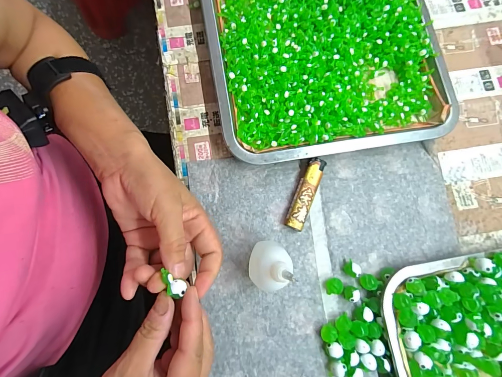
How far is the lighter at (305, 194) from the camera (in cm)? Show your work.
Edge pixels: (318, 158), (291, 229)
Real size ≈ 8.1 cm
Size in pixels = √((318 - 291)² + (229 - 158)²) = 76 px
Focal length ≈ 290 px
Depth = focal length · real size / size in pixels = 290 · 8.1 / 76 = 30.9 cm
